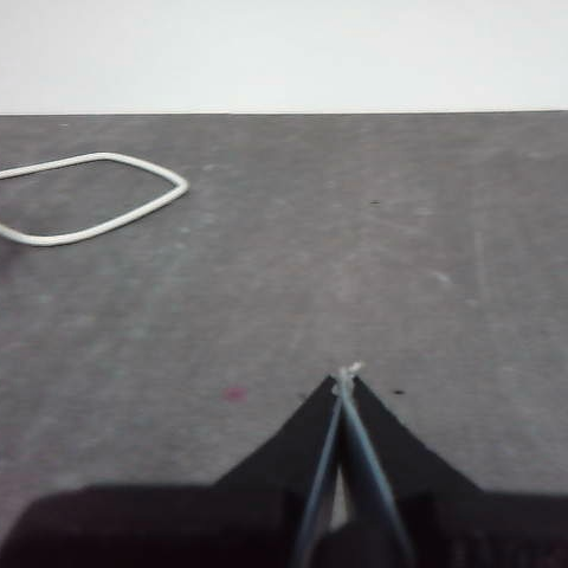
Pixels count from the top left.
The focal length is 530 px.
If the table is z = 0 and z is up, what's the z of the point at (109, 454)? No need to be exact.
0 cm

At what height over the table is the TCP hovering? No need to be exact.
11 cm

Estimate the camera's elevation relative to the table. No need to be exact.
21 cm

